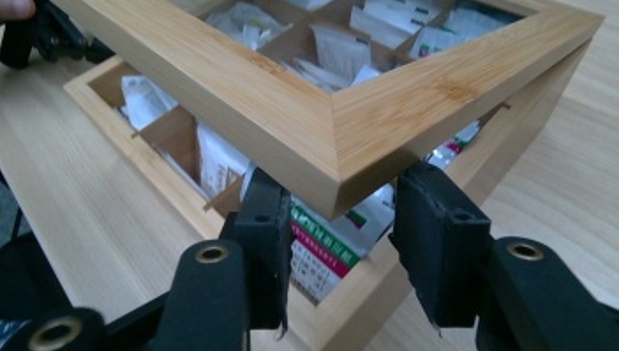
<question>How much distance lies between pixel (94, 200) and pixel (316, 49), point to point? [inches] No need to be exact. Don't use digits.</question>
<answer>eight inches</answer>
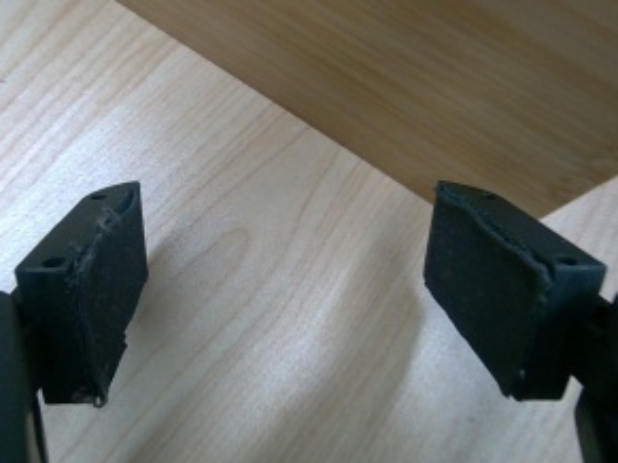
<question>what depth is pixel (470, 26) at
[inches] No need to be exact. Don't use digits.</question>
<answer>three inches</answer>
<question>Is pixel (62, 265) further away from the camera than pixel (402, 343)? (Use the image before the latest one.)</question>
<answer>yes</answer>
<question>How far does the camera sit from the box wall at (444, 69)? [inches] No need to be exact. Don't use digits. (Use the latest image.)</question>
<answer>three inches</answer>
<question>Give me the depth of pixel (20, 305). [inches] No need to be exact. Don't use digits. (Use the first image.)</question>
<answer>twelve inches</answer>
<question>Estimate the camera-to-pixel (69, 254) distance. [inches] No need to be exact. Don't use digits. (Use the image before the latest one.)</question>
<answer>ten inches</answer>
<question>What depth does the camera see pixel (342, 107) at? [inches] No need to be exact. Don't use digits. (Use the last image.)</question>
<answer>four inches</answer>
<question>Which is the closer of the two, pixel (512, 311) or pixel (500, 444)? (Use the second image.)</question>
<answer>pixel (512, 311)</answer>
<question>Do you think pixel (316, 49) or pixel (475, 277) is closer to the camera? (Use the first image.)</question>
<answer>pixel (475, 277)</answer>
